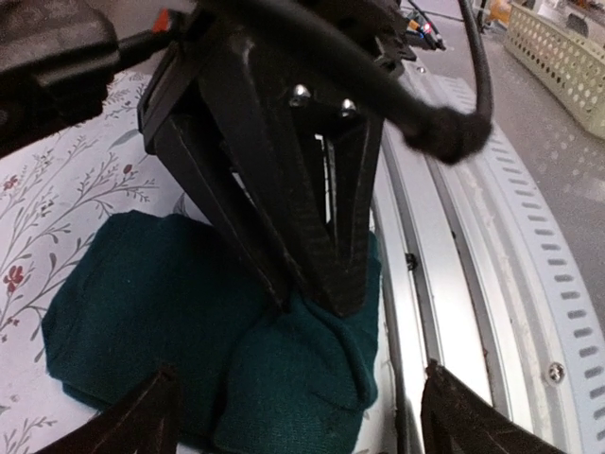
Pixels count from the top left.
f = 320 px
Looking at pixel (201, 436) and pixel (434, 162), the one further back is pixel (434, 162).
Comparing pixel (533, 46) and pixel (46, 243), the smaller distance from the camera belongs to pixel (46, 243).
From where the picture was taken, pixel (370, 342) is about 8.7 cm away.
